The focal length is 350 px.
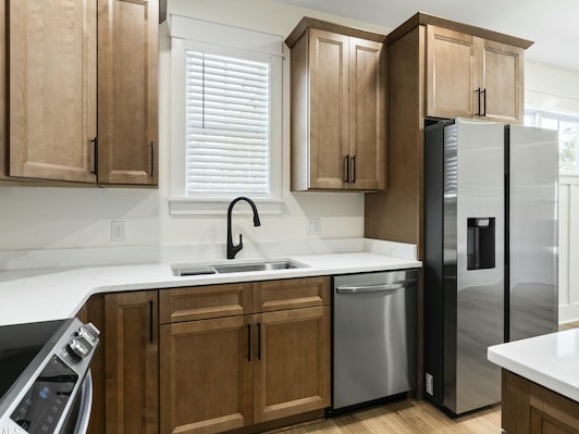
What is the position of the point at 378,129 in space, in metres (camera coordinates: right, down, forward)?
(0.63, -0.63, 2.55)

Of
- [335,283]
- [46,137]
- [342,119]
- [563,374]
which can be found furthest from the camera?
[342,119]

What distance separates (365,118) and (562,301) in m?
3.08

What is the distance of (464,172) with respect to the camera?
215 cm

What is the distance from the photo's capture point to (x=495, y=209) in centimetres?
224

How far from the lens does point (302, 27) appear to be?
7.81 feet

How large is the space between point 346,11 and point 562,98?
8.82ft

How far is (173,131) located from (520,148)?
7.42 ft

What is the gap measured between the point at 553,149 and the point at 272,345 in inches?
88.6

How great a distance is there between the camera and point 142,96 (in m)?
1.86

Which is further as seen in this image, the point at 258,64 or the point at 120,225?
the point at 258,64

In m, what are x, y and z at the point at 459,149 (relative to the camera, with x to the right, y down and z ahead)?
(1.01, -0.40, 2.14)

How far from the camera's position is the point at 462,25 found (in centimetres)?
242

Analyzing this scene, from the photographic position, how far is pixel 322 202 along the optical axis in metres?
2.76

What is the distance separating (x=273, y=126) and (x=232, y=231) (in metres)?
0.84

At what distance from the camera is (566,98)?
12.6 feet

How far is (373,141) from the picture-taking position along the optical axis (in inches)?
99.9

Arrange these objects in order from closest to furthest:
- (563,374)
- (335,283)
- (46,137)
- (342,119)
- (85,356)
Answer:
1. (563,374)
2. (85,356)
3. (46,137)
4. (335,283)
5. (342,119)

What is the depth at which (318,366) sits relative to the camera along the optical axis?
2.01 metres

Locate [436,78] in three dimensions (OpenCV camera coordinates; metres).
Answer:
(0.97, -0.91, 2.35)

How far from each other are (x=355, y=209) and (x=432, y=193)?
72 cm

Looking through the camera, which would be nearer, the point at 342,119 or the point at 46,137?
the point at 46,137

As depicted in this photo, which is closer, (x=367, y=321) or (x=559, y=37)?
(x=367, y=321)
